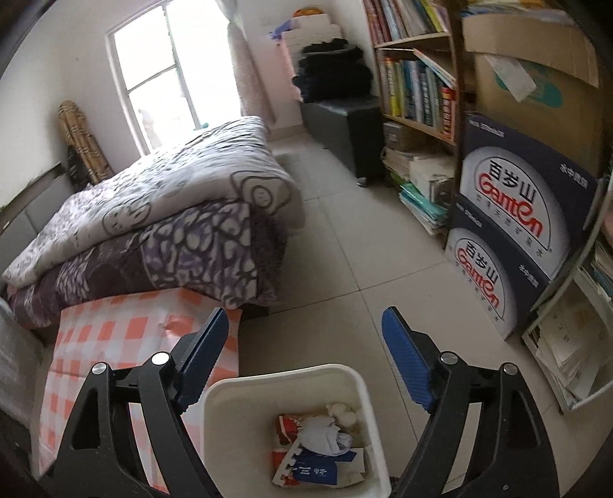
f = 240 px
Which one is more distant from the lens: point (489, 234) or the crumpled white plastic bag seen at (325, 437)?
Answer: point (489, 234)
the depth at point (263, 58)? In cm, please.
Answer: ~162.7 centimeters
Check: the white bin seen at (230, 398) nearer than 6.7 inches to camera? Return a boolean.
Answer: false
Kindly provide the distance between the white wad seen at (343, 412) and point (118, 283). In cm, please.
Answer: ~59.9 centimeters
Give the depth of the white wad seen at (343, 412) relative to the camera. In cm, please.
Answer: ~36.0 centimeters
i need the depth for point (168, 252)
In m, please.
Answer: ~0.452 meters
